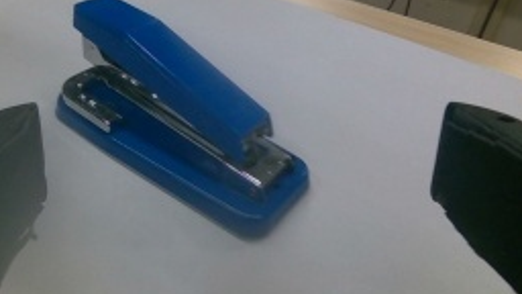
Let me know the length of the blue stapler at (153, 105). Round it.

13 centimetres.

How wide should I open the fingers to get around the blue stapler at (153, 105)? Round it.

6 centimetres.

